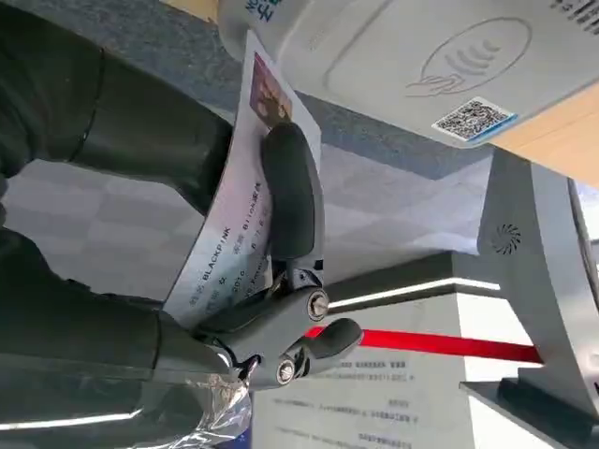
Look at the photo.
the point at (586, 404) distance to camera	0.950 meters
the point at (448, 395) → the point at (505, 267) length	2.080 meters
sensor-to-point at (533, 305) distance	1.087 meters
